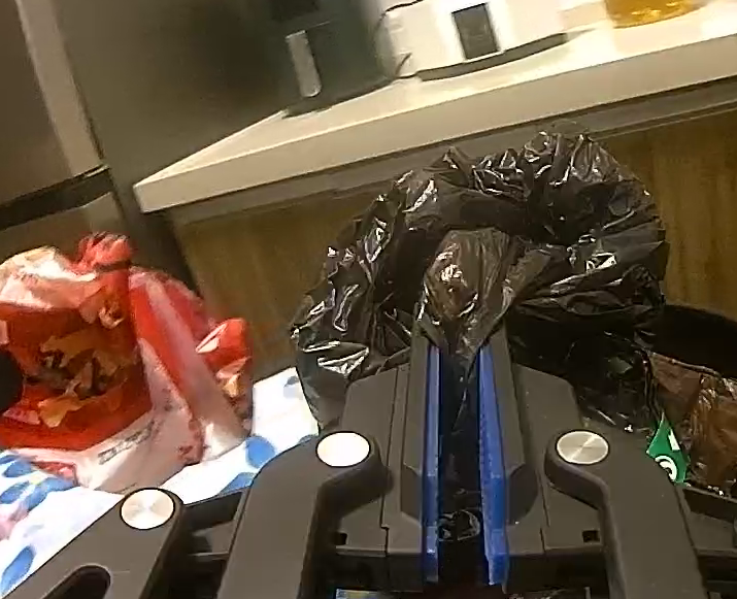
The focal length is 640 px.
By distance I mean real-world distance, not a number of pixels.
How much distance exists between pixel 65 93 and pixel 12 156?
0.505ft

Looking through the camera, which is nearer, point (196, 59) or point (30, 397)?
point (30, 397)

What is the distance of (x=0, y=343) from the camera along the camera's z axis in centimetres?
17.0

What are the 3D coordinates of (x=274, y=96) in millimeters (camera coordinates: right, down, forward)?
(-213, -437, 1341)

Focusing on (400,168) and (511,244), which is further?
(400,168)

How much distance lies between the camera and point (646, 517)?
0.069 metres

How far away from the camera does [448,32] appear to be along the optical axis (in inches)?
35.88

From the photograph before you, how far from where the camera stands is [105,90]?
926 mm

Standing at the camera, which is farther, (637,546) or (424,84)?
(424,84)

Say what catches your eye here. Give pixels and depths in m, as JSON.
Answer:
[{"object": "black trash bag", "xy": [512, 240], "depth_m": 0.131}]

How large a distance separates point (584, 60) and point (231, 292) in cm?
64.8

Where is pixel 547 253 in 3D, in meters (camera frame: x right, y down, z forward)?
(0.037, -0.009, 0.128)

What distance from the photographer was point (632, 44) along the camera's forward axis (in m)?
0.700

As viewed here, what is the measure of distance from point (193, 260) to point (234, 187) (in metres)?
0.182

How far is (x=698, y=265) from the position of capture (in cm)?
72.5

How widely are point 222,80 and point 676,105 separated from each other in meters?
0.877

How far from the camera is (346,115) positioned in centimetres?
88.5

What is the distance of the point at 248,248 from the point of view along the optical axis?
3.186 feet
